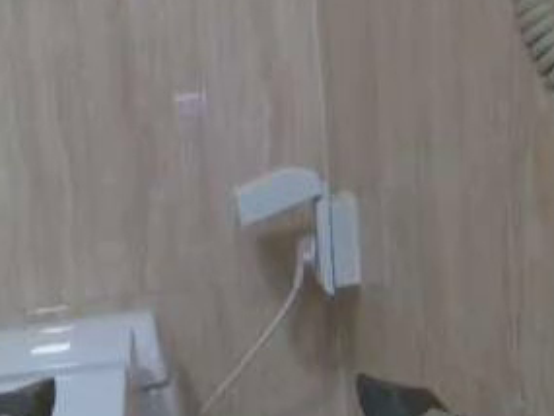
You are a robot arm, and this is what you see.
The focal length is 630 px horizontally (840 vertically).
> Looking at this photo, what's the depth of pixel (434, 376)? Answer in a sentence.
Pixel (434, 376) lies at roughly 642 millimeters from the camera.
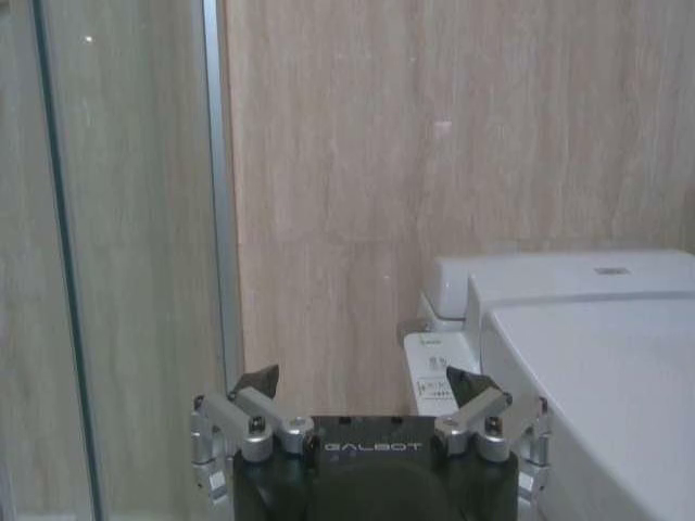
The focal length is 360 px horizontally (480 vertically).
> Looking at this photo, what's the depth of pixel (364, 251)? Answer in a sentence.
Pixel (364, 251) lies at roughly 732 millimeters from the camera.
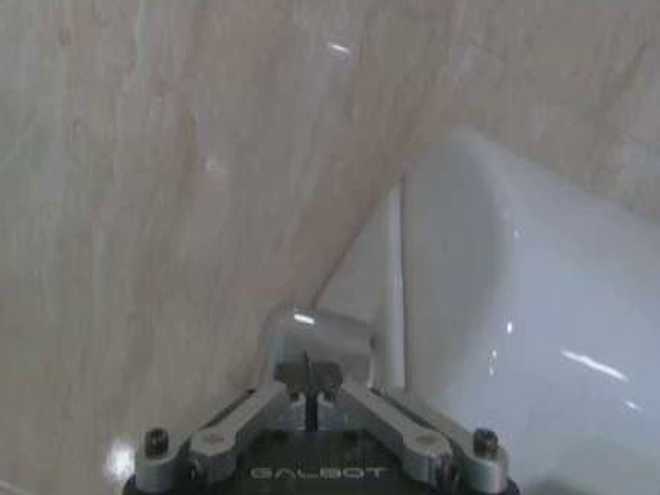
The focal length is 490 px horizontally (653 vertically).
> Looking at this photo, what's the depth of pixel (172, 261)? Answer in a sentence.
Pixel (172, 261) lies at roughly 376 millimeters from the camera.
